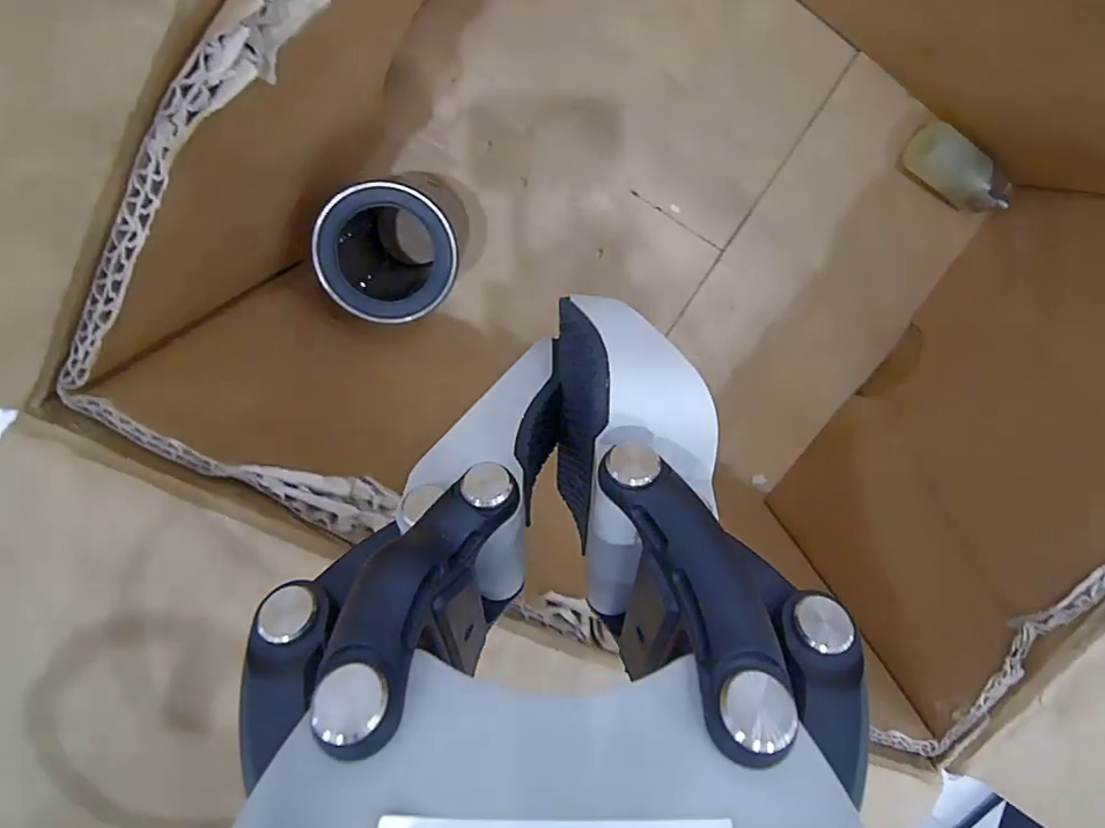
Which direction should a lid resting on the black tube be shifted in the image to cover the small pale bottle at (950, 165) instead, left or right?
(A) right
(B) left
(A) right
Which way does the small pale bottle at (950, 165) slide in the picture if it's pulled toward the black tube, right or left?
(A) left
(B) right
(A) left
